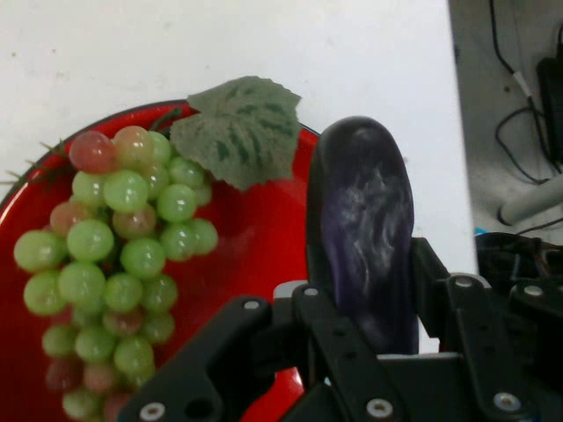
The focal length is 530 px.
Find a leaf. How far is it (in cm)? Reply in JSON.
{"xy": [234, 127], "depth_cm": 29.7}
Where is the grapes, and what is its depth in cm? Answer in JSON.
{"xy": [142, 258], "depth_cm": 25.8}
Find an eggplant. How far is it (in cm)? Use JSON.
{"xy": [365, 228], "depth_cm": 18.6}
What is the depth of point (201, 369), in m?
0.120
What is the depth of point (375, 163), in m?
0.191
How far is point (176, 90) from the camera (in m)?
0.353
